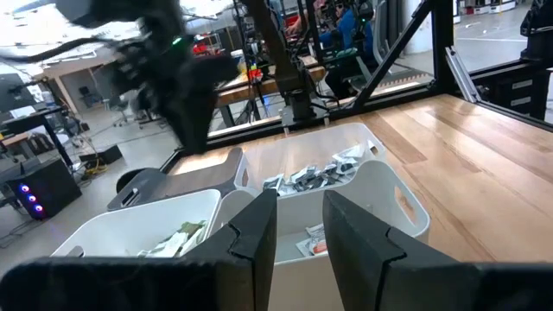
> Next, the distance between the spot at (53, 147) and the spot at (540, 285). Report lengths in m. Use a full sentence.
The spot at (53, 147) and the spot at (540, 285) are 4.277 m apart.
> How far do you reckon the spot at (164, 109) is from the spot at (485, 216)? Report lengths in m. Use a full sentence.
The direct distance between the spot at (164, 109) and the spot at (485, 216) works out to 0.387 m.
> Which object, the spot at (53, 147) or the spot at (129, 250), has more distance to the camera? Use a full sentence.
Given the spot at (53, 147) and the spot at (129, 250), the farther one from the lens is the spot at (53, 147).
